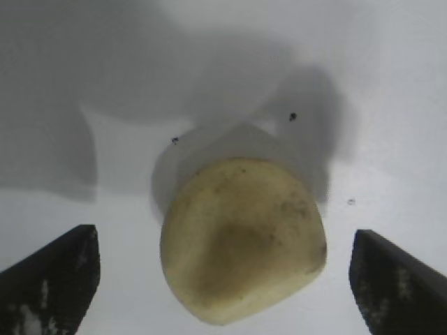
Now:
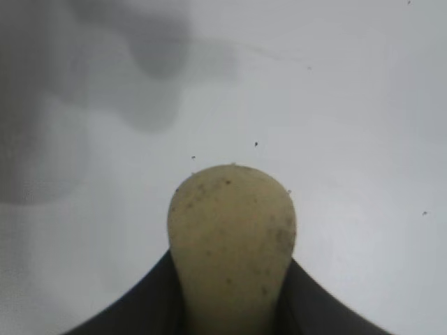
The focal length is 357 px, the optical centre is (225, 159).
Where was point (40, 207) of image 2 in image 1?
out of view
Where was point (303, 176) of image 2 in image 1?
[379, 155]
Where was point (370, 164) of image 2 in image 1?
out of view
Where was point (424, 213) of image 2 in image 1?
out of view
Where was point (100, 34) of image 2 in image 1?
out of view
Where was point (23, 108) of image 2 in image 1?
out of view
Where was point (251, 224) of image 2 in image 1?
moved
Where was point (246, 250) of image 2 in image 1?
moved
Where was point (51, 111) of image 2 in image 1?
out of view
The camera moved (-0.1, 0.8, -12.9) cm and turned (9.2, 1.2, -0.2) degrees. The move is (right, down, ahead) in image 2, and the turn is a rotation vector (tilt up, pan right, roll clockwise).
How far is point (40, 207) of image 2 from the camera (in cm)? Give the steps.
Same point in image 1: out of view, so can't triangulate
Estimated depth ≈ 27.7 cm
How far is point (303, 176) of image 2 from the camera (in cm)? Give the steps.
Same point in image 1: (379, 155)
Lens distortion: small
With the camera's turn undone = (379, 155) rotated by (-9.2, -1.2, 0.2) degrees = (372, 213)
Disparity in x = 372 - 303 = 69 px
Pixels from centre = 372 - 225 = 147 px
Depth = (focal length · move right - pixels from centre · move ahead) / disparity = (357 · (-0.1) - 147 · (-12.9)) / 69 = (-35.7 - (-1896.3)) / 69 = 1860.6 / 69 = 27.0 cm
